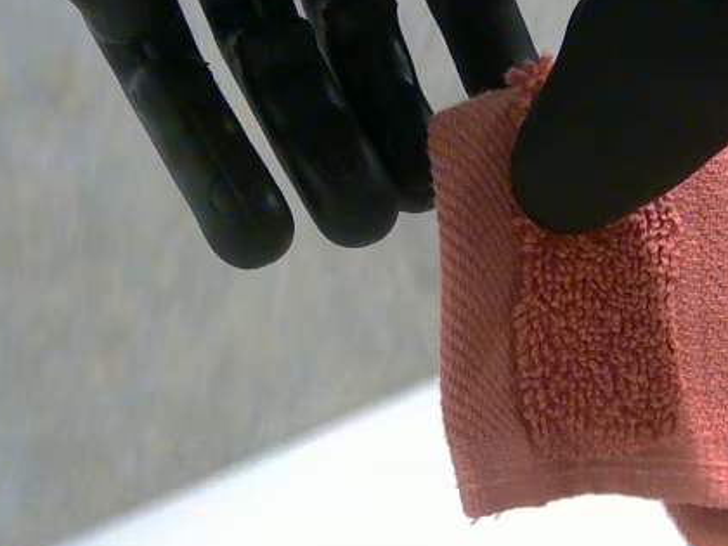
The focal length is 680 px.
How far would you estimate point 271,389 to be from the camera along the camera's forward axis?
713 millimetres

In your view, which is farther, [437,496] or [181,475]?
[181,475]

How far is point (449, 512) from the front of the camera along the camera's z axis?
0.478 m

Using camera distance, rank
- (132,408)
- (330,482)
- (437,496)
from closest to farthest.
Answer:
(437,496) < (330,482) < (132,408)

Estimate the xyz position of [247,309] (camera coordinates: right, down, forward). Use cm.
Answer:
(-11.6, 3.6, 70.0)

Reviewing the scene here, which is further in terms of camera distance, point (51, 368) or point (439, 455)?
point (51, 368)

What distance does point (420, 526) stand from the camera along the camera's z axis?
475 millimetres

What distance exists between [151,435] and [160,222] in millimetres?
208

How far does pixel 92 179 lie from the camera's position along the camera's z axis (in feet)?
2.145

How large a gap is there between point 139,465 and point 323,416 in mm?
183

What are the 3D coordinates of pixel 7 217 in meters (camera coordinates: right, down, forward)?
(-0.319, -0.051, 0.641)

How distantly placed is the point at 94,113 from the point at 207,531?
0.388 metres

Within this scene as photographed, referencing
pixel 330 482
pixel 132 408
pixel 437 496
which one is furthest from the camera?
pixel 132 408

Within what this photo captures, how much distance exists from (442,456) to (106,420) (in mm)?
330

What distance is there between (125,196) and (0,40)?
0.558ft

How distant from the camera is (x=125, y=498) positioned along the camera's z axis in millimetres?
689

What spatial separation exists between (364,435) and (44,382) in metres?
0.301

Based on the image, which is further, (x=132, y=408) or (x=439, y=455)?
(x=132, y=408)

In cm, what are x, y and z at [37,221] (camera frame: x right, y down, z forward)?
(-29.6, -4.8, 64.6)

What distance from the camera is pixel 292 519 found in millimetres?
557

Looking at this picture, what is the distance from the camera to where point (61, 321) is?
0.660 metres

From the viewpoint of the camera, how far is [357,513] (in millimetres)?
525

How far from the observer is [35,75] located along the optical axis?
63.4cm
